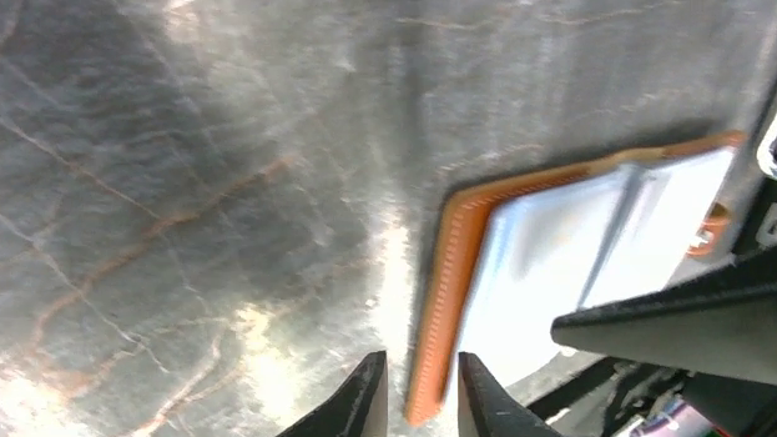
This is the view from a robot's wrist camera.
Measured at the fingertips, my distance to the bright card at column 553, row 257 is 71 mm.
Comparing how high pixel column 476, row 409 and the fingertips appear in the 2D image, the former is lower.
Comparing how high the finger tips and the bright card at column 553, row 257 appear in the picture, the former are lower.
